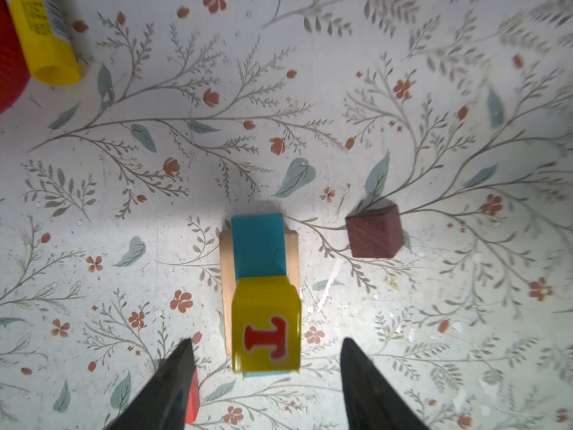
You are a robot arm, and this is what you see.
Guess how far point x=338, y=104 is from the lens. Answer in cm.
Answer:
17.7
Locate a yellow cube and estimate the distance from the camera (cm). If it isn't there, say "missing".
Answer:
x=268, y=331, 9.9 centimetres
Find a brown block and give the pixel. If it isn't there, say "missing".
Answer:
x=372, y=232
